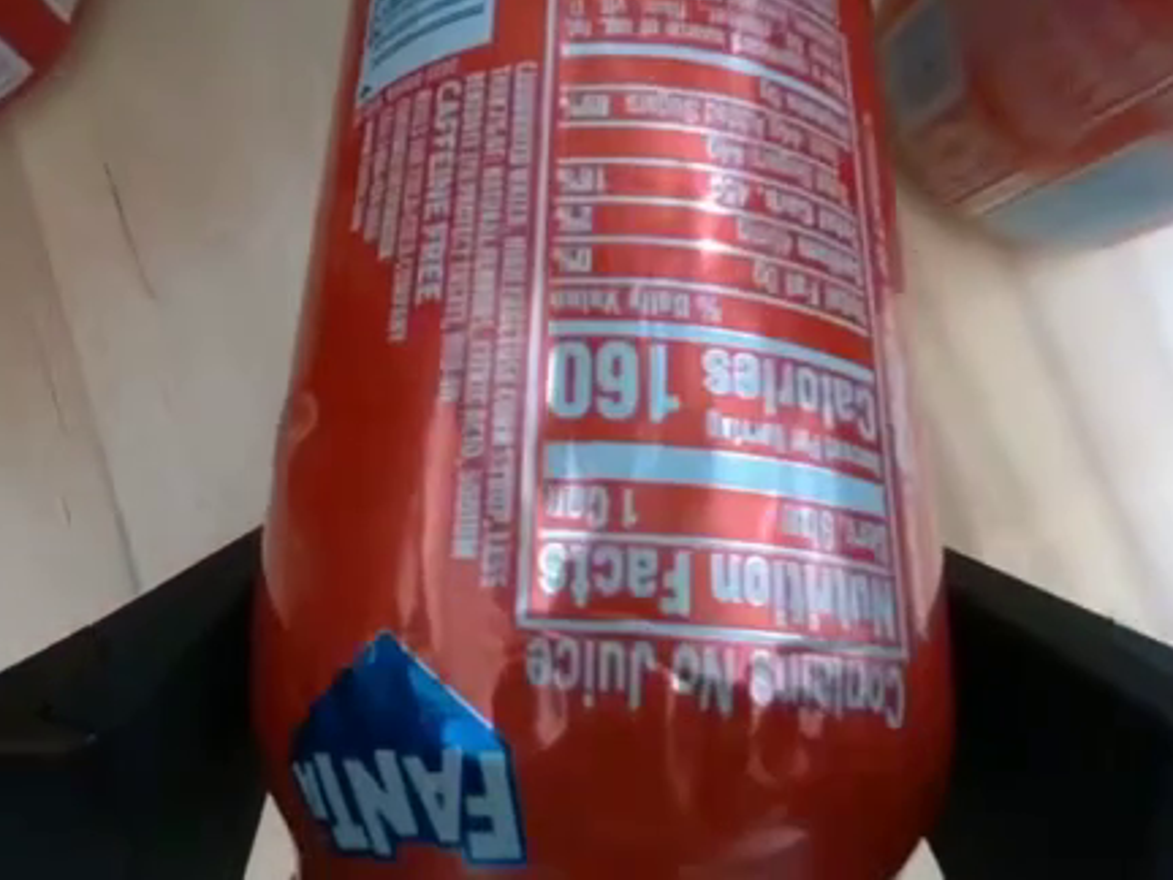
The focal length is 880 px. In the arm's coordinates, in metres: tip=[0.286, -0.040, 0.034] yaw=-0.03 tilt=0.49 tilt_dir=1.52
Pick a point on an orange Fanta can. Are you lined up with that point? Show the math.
Orange Fanta can: pixel (604, 368)
Going straight down, the gripper lands at: (579, 543)
Error right in the image ≈ -0.002 m
Error up in the image ≈ 0.015 m
Image right, in the arm's axes = (cos(yaw), sin(yaw)) = (cos(-0.03), sin(-0.03)) = (1.000, -0.030)
Image up, in the arm's axes = (-sin(yaw), cos(yaw)) = (0.030, 1.000)
Move = error right × image right + error up × image up = -0.002 × (1.000, -0.030) + 0.015 × (0.030, 1.000) = (-0.002, 0.015) m
New position = tip + move = (0.286, -0.040) + (-0.002, 0.015) = (0.284, -0.025) m
Length of the move = √((-0.002)² + 0.015²) = 0.015 m
Lined up (within 0.02 m)? 0.015 < 0.02, so yes
